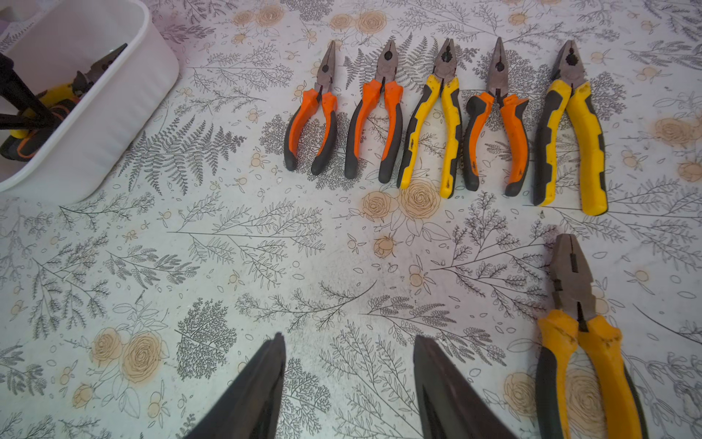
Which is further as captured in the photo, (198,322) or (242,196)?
(242,196)

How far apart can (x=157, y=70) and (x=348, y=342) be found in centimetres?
35.4

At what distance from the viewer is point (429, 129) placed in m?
0.262

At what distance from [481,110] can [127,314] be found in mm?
388

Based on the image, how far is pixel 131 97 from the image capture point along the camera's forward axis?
277 mm

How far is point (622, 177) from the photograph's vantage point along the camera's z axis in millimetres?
223

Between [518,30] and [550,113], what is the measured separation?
12.6 cm

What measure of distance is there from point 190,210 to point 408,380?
26.1cm

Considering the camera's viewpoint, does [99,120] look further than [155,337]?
Yes

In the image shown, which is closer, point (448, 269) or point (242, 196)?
point (448, 269)

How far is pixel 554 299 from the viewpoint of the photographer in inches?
7.54

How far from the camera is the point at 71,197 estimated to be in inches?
10.61

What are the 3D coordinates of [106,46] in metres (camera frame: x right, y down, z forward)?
(-0.319, -0.210, 0.329)

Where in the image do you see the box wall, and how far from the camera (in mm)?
(113,113), 270 mm

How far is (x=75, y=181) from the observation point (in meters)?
0.263

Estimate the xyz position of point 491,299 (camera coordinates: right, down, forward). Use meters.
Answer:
(0.121, 0.065, 0.203)

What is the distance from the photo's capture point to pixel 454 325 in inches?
7.90

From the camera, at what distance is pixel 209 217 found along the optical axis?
261 mm
